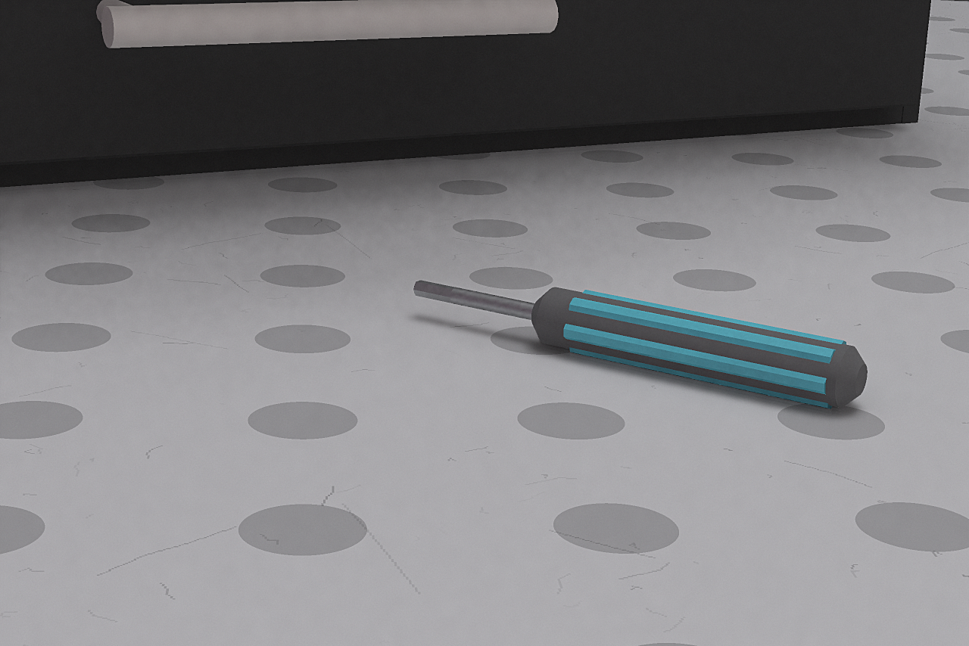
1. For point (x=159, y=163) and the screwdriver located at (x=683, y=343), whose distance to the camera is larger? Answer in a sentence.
Looking at point (x=159, y=163) and the screwdriver located at (x=683, y=343), the one further back is point (x=159, y=163).
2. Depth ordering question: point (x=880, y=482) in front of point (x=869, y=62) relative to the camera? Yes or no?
Yes
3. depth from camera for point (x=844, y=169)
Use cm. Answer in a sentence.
Point (x=844, y=169) has a depth from the camera of 57.8cm.
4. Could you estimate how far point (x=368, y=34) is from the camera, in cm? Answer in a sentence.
The photo places point (x=368, y=34) at a depth of 49.8cm.
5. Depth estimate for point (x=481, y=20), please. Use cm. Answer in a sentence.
The depth of point (x=481, y=20) is 51.3cm.
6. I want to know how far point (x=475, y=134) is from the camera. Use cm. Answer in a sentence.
From where the picture was taken, point (x=475, y=134) is about 56.4cm away.
